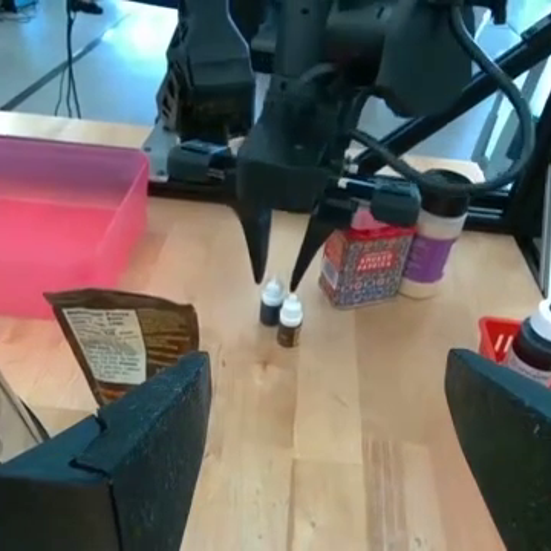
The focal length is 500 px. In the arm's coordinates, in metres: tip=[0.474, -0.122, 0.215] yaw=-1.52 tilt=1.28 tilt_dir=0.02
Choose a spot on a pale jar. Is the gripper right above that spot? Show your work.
Pale jar: at (433, 230)
Going straight down, the gripper lands: below the picture
Offset right in the picture ~ 0.129 m
Offset up in the picture ~ 0.278 m
Picture right, in the arm's axes = (cos(yaw), sin(yaw)) = (cos(-1.52), sin(-1.52)) = (0.051, -0.999)
Picture up, in the arm's axes = (-sin(yaw), cos(yaw)) = (0.999, 0.051)
Move = offset right * picture right + offset up * picture up = 0.129 * (0.051, -0.999) + 0.278 * (0.999, 0.051) = (0.284, -0.115) m
New position = tip + move = (0.474, -0.122) + (0.284, -0.115) = (0.758, -0.237) m
Distance to move = sqrt(0.284**2 + (-0.115)**2) = 0.306 m
Lined up (within 0.02 m)? 0.306 >= 0.02, so no
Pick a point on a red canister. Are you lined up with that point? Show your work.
Red canister: at (365, 262)
Going straight down, the gripper lands: below the picture
Offset right in the picture ~ 0.075 m
Offset up in the picture ~ 0.264 m
Picture right, in the arm's axes = (cos(yaw), sin(yaw)) = (cos(-1.52), sin(-1.52)) = (0.051, -0.999)
Picture up, in the arm's axes = (-sin(yaw), cos(yaw)) = (0.999, 0.051)
Move = offset right * picture right + offset up * picture up = 0.075 * (0.051, -0.999) + 0.264 * (0.999, 0.051) = (0.268, -0.061) m
New position = tip + move = (0.474, -0.122) + (0.268, -0.061) = (0.742, -0.183) m
Distance to move = sqrt(0.268**2 + (-0.061)**2) = 0.275 m
Lined up (within 0.02 m)? 0.275 >= 0.02, so no
